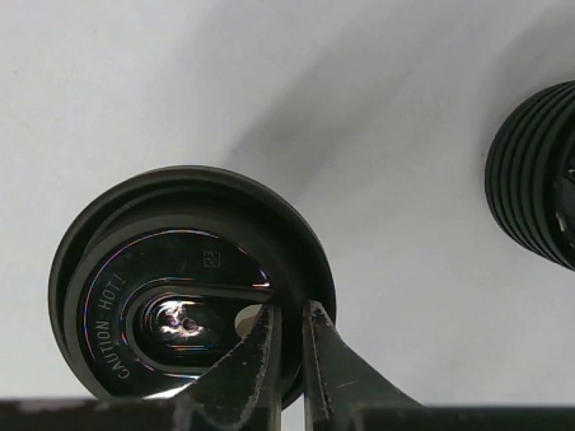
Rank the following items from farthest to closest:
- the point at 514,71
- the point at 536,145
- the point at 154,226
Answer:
1. the point at 514,71
2. the point at 536,145
3. the point at 154,226

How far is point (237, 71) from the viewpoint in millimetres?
276

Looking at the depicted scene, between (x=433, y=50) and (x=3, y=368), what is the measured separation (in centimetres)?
32.6

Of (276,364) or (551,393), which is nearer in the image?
(276,364)

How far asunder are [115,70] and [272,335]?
0.721 ft

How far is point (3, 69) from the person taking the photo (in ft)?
0.933

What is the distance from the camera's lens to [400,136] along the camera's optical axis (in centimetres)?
27.5

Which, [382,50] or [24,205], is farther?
[24,205]

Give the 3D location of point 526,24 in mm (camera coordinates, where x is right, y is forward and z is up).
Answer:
(123, 261, 98)

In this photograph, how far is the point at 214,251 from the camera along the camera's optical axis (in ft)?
0.467

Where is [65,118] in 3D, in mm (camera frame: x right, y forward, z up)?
(-125, 287, 54)

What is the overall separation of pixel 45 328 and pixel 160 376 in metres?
0.198

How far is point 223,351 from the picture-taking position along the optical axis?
14.9cm

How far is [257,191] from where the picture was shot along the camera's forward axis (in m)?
0.146

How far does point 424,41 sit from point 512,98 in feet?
0.184

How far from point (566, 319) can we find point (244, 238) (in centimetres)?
23.6

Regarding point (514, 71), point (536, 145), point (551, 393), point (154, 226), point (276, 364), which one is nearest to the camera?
point (276, 364)

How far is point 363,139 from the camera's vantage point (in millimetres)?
277

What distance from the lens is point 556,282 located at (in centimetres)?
28.2

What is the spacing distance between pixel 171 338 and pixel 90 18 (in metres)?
0.204

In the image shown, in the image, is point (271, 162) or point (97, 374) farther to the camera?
point (271, 162)

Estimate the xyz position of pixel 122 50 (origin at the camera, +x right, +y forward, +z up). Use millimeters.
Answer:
(-89, 278, 89)

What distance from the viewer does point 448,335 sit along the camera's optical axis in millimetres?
292
